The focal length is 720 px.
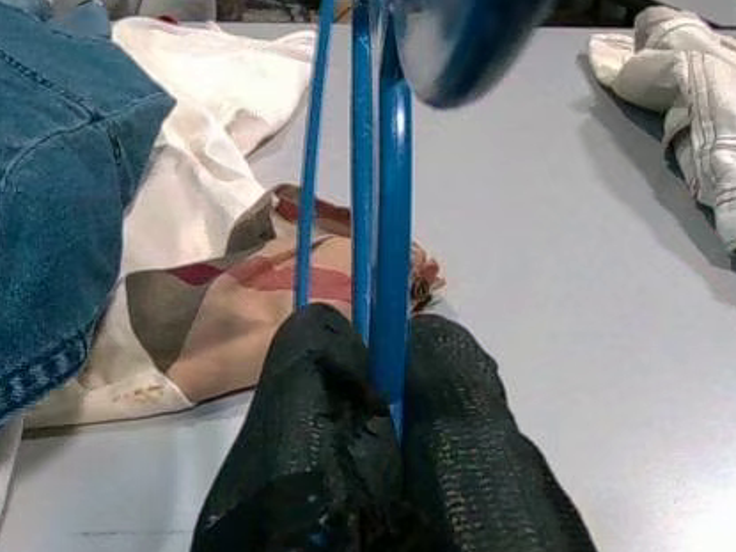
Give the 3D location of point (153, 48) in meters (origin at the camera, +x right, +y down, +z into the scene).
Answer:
(-0.167, -0.176, 0.543)

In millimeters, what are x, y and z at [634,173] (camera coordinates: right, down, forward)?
(170, -66, 475)

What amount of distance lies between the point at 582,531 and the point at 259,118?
443mm

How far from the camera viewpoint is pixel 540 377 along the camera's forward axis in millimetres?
293

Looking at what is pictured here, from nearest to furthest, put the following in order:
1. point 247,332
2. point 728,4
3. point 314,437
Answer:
point 314,437, point 247,332, point 728,4

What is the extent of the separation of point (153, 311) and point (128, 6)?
1256mm

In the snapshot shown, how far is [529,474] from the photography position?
0.212 feet

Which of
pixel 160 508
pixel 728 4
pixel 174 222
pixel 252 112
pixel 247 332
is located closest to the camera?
pixel 160 508

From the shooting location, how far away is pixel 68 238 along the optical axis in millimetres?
208

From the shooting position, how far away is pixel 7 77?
0.856 ft

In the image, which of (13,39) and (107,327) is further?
(13,39)

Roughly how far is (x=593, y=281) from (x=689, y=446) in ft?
0.35

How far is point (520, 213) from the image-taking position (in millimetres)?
412

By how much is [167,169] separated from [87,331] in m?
0.18

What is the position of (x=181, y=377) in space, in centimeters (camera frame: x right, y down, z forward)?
(-6.7, 3.7, 25.4)

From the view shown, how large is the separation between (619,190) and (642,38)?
207 millimetres

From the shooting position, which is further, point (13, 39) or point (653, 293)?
point (653, 293)

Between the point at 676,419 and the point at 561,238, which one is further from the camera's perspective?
the point at 561,238

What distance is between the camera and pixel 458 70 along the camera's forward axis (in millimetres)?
56

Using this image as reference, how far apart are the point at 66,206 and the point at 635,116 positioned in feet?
1.54

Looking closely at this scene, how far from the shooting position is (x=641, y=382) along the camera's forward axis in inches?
11.62

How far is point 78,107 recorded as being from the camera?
0.28 meters

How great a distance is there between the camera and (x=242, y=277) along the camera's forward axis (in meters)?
0.28
